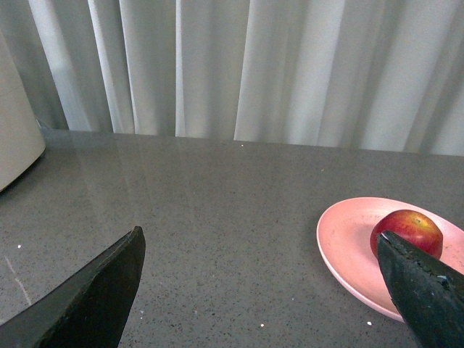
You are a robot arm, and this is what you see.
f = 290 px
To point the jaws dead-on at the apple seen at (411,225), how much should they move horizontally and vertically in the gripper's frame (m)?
right: 0.219 m, down: 0.163 m

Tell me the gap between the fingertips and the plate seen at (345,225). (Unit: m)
0.404 m

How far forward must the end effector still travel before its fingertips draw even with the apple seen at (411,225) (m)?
0.207 m

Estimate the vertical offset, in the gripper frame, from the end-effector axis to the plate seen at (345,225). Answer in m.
down: 0.227 m

